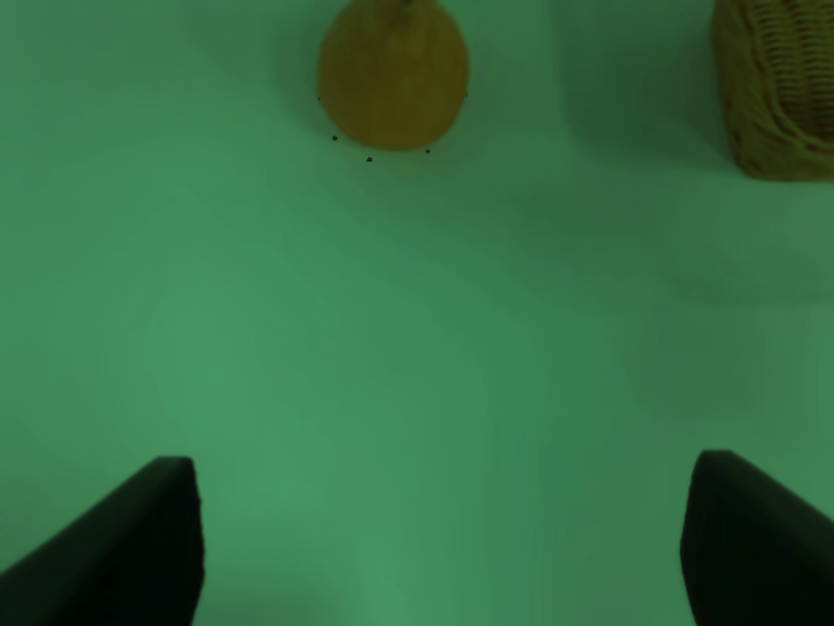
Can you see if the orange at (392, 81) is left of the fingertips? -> Yep.
